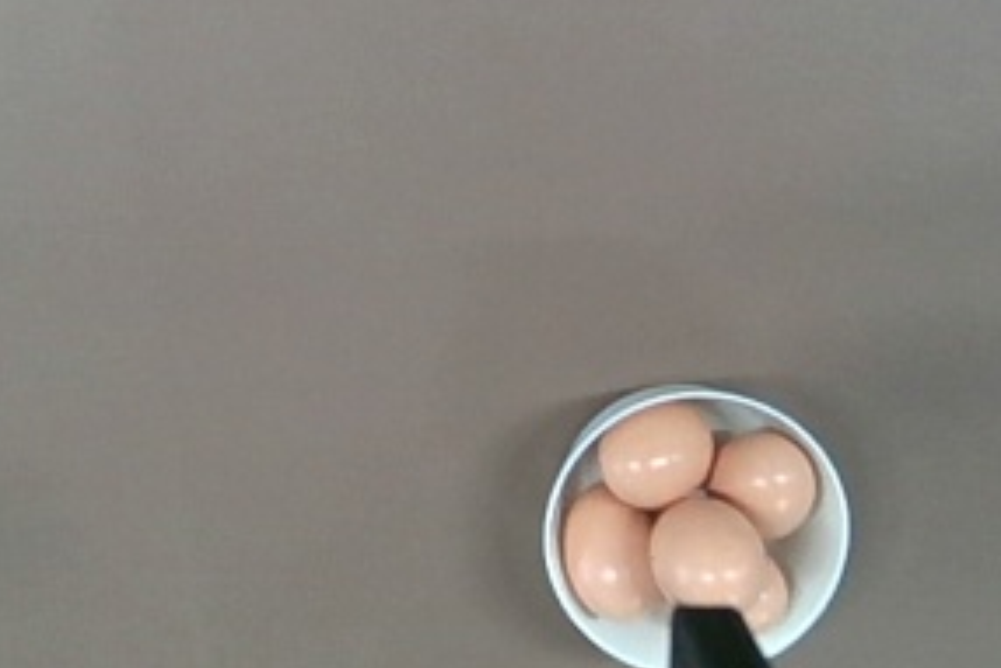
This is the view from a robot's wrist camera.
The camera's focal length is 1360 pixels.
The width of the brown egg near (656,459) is 4.6 cm.
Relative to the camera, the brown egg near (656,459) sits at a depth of 52.1 cm.
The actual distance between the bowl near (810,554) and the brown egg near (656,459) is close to 8.0 cm.
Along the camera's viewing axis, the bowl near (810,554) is 53.8 cm out.
